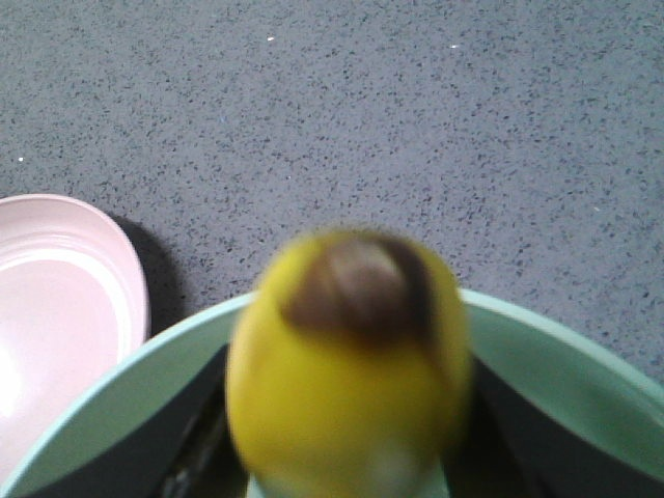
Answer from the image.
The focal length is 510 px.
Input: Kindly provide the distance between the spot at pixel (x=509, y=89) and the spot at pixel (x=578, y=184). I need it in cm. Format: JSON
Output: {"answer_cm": 6.9}
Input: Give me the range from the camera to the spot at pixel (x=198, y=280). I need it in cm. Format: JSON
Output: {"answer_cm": 25.8}
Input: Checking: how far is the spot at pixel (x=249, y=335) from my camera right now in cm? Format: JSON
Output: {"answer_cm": 8.5}
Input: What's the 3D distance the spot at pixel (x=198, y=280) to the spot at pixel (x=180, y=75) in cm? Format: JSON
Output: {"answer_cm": 16.4}
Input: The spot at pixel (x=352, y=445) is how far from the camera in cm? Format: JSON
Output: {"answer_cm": 7.7}
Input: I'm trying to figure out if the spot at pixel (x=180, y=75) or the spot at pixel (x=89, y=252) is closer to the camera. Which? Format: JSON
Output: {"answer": "spot at pixel (x=89, y=252)"}
